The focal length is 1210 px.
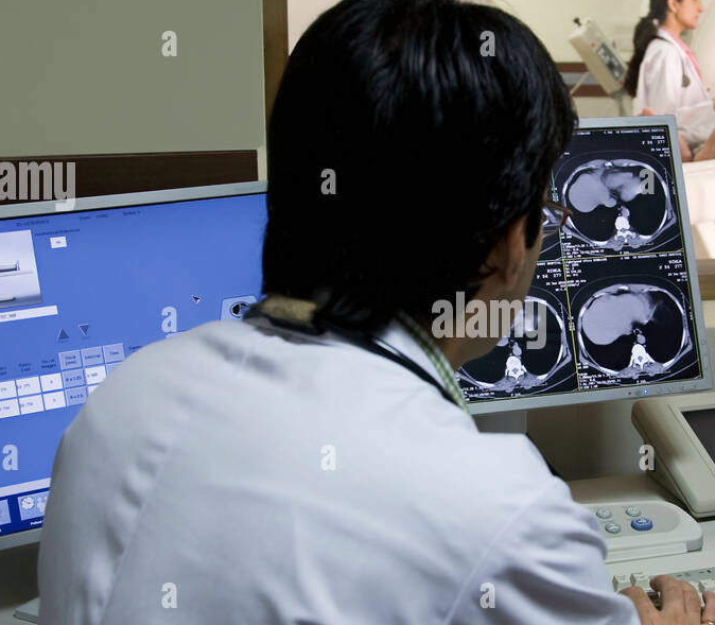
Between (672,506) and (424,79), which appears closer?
(424,79)

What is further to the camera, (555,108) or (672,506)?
(672,506)

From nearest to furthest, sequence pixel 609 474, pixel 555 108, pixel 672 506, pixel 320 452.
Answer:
pixel 320 452 → pixel 555 108 → pixel 672 506 → pixel 609 474

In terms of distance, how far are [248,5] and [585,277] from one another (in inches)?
25.1

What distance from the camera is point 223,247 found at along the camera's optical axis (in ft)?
5.22

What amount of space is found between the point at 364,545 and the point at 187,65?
3.90 feet

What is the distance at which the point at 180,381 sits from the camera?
3.05ft

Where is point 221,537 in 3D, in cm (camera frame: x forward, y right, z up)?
(83, -9, -15)

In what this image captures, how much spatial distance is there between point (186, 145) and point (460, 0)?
918 mm

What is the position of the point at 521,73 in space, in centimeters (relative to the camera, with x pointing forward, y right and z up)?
(96, 13, 19)

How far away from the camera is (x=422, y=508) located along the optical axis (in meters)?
0.80

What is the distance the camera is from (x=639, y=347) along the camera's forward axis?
1.73 metres

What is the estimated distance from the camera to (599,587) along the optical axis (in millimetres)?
867

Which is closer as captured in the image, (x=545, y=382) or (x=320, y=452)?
(x=320, y=452)

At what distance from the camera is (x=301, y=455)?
83 cm

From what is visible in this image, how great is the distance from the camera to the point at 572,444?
6.67ft

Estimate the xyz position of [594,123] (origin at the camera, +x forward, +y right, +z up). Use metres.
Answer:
(1.71, 0.34, 0.27)

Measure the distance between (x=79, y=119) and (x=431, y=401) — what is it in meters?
1.10

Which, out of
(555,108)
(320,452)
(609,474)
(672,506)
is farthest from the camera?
(609,474)

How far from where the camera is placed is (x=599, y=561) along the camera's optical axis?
89 centimetres

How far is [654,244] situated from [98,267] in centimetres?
78

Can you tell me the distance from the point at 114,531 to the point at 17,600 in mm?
743

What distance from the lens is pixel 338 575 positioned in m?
0.80
